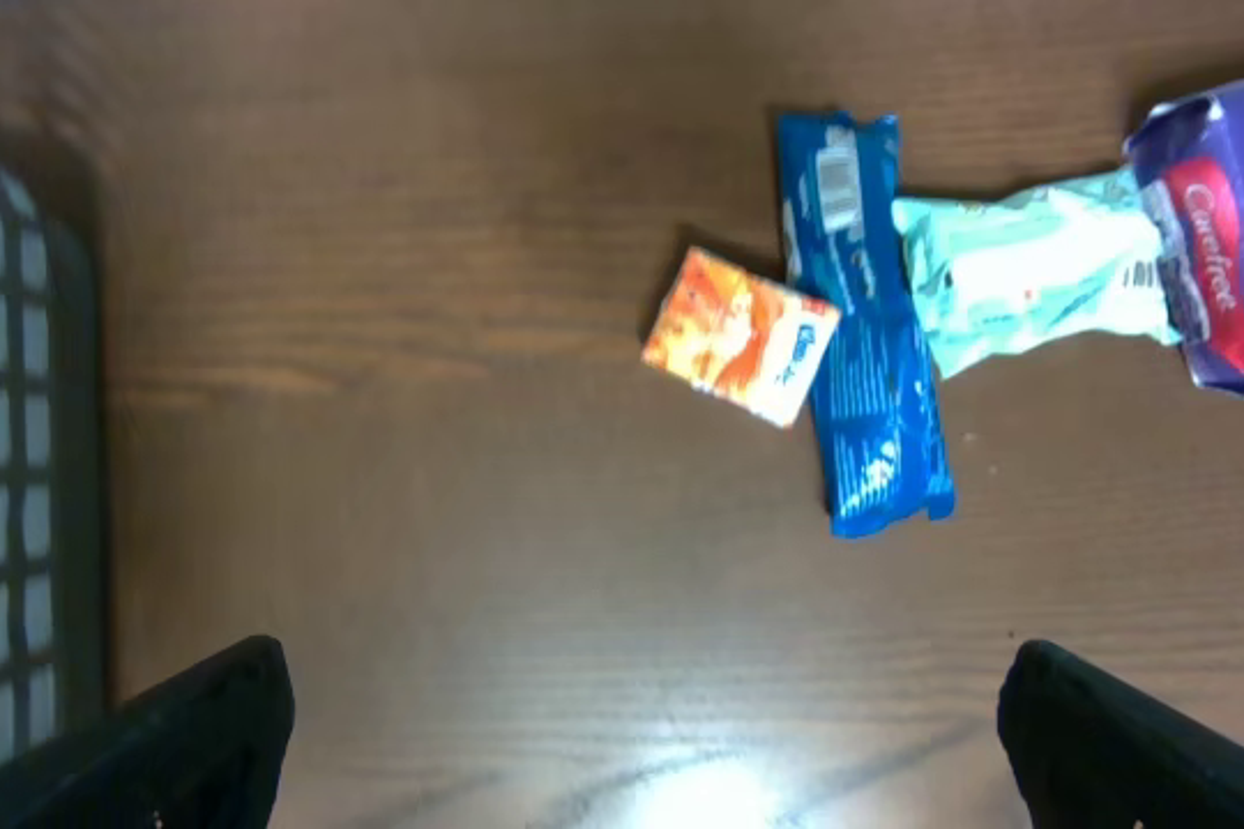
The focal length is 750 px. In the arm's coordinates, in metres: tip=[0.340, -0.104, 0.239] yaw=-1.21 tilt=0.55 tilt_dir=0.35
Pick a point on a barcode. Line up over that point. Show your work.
Barcode: at (837, 183)
Where the gripper would land: (636, 542)
Offset right in the picture ≈ 0.084 m
Offset up in the picture ≈ 0.153 m
Picture right, in the arm's axes = (cos(yaw), sin(yaw)) = (cos(-1.21), sin(-1.21)) = (0.353, -0.936)
Picture up, in the arm's axes = (-sin(yaw), cos(yaw)) = (0.936, 0.353)
Move = offset right * picture right + offset up * picture up = 0.084 * (0.353, -0.936) + 0.153 * (0.936, 0.353) = (0.173, -0.025) m
Goal = tip + move = (0.340, -0.104) + (0.173, -0.025) = (0.513, -0.129) m
Distance to move = sqrt(0.173^2 + (-0.025)^2) = 0.175 m
Lined up to begin with (within 0.02 m)? 0.175 >= 0.02, so no
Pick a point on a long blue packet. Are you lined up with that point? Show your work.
Long blue packet: at (874, 399)
Where the gripper would land: (636, 542)
Offset right in the picture ≈ 0.099 m
Offset up in the picture ≈ 0.061 m
Picture right, in the arm's axes = (cos(yaw), sin(yaw)) = (cos(-1.21), sin(-1.21)) = (0.353, -0.936)
Picture up, in the arm's axes = (-sin(yaw), cos(yaw)) = (0.936, 0.353)
Move = offset right * picture right + offset up * picture up = 0.099 * (0.353, -0.936) + 0.061 * (0.936, 0.353) = (0.092, -0.071) m
Goal = tip + move = (0.340, -0.104) + (0.092, -0.071) = (0.432, -0.175) m
Distance to move = sqrt(0.092^2 + (-0.071)^2) = 0.116 m
Lined up (within 0.02 m)? 0.116 >= 0.02, so no
